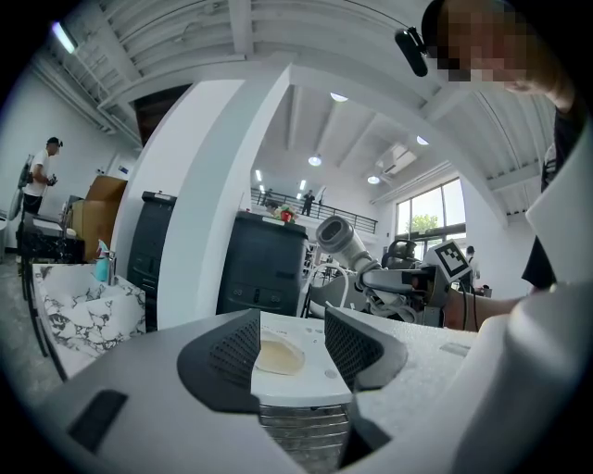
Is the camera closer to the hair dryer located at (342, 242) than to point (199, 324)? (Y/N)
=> N.
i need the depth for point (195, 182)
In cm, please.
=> ~52.0 cm.
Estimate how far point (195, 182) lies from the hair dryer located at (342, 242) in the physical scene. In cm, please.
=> ~64.1 cm.
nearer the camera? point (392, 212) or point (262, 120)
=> Point (262, 120).
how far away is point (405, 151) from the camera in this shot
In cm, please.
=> ~389.2 cm.
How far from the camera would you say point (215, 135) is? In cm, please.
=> ~55.1 cm.
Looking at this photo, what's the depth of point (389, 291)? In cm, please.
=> ~18.7 cm.
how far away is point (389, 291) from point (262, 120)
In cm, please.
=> ~102.1 cm.
